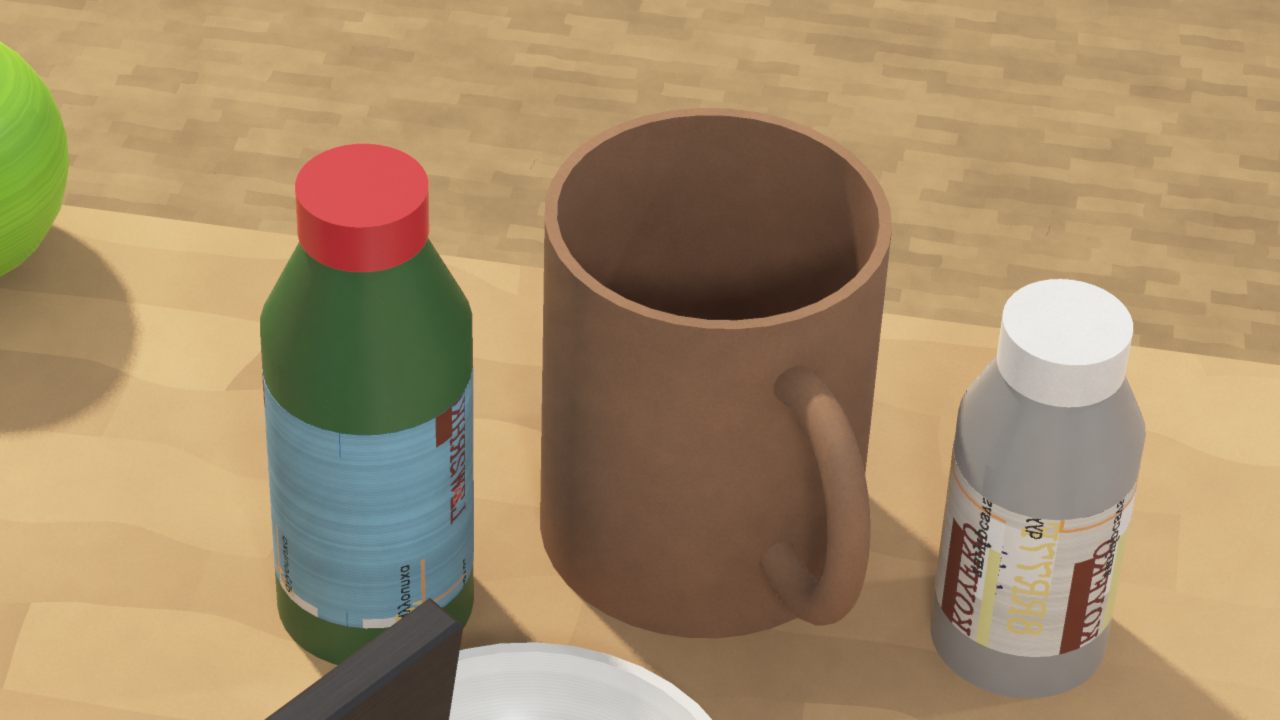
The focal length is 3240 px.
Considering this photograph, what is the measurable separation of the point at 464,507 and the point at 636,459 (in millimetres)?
44

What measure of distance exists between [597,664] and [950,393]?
160 mm

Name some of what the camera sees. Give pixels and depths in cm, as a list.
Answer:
- mug (703,405): 75.7 cm

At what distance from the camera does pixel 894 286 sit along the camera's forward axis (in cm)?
218.0

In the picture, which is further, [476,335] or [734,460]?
[476,335]

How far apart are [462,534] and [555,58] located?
159.3 cm

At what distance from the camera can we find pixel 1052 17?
2416 millimetres

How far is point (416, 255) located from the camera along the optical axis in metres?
0.73

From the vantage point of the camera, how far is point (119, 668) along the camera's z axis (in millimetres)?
796

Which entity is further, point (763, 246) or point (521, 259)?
point (521, 259)

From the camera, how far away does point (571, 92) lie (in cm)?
232.9

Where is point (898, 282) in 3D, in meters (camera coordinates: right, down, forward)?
(0.174, -0.052, 2.183)

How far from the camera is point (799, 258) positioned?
0.82m

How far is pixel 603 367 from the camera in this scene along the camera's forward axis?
2.501 feet

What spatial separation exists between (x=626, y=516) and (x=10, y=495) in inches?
6.61

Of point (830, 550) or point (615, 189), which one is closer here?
point (830, 550)

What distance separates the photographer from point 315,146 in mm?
2273

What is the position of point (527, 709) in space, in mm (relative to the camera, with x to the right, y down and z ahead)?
(-27, 83, 773)
